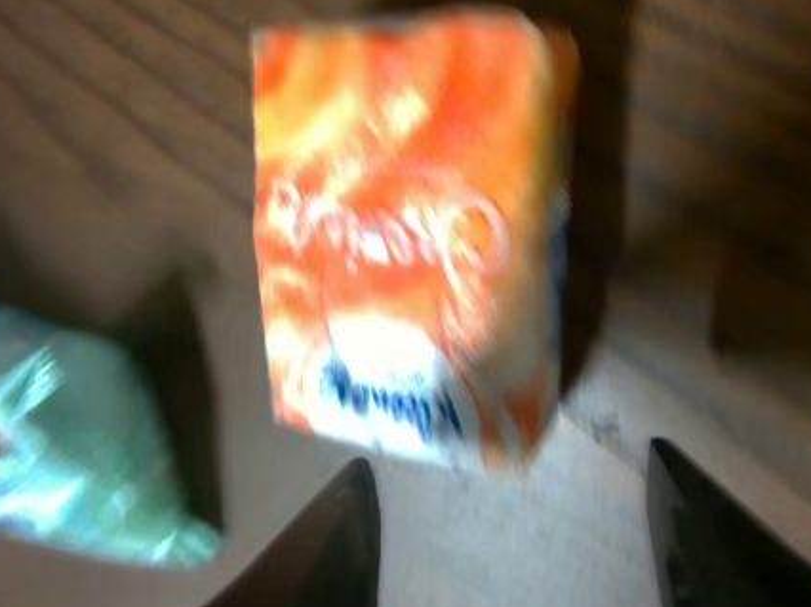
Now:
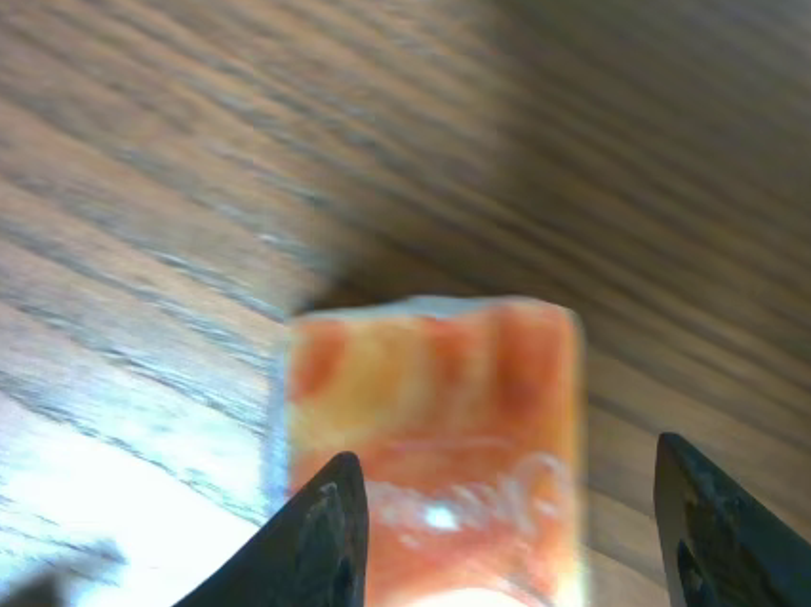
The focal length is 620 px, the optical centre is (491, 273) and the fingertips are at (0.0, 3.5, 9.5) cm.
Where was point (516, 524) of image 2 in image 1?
[441, 267]
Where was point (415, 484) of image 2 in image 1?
[354, 208]
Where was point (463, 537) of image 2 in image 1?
[393, 273]
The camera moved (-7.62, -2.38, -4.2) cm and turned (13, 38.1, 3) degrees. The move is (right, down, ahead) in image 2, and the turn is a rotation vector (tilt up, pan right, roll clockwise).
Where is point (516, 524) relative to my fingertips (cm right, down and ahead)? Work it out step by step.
In image 1: (441, 267)
Lens distortion: small
Without the rotation = (441, 267) rotated by (-13, -38.1, -3) degrees = (-90, 458)
Disparity in x = -90 - 516 = -606 px
Pixels from centre = -90 - 491 = -581 px
Depth = (focal length * move right - pixels from centre * move ahead) / disparity = (620 * (-7.62) - (-581) * (-4.2)) / (-606) = (-4724.4 - 2440.2) / (-606) = -7164.6 / (-606) = 11.8 cm
Right of the camera = (x - centre x) * depth / focal length = (516 - 491) * 11.8 / 620 = 0.5 cm
Down from the camera = (y - centre y) * depth / focal length = (524 - 273) * 11.8 / 620 = 4.8 cm
From the fingertips = (right, down, depth) - fingertips = (0.5, 4.8, 11.8) - (0.0, 3.5, 9.5) = (0.5, 1.3, 2.3) cm
Would the fingertips close on that exact spot? no
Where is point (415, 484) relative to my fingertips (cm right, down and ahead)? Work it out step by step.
In image 1: (354, 208)
Lens distortion: small
Without the rotation = (354, 208) rotated by (-13, -38.1, -3) degrees = (-268, 386)
Disparity in x = -268 - 415 = -683 px
Pixels from centre = -268 - 491 = -759 px
Depth = (focal length * move right - pixels from centre * move ahead) / disparity = (620 * (-7.62) - (-759) * (-4.2)) / (-683) = (-4724.4 - 3187.8) / (-683) = -7912.2 / (-683) = 11.6 cm
Right of the camera = (x - centre x) * depth / focal length = (415 - 491) * 11.6 / 620 = -1.4 cm
Down from the camera = (y - centre y) * depth / focal length = (484 - 273) * 11.6 / 620 = 3.9 cm
From the fingertips = (right, down, depth) - fingertips = (-1.4, 3.9, 11.6) - (0.0, 3.5, 9.5) = (-1.4, 0.4, 2.1) cm
Would the fingertips close on that exact spot? no
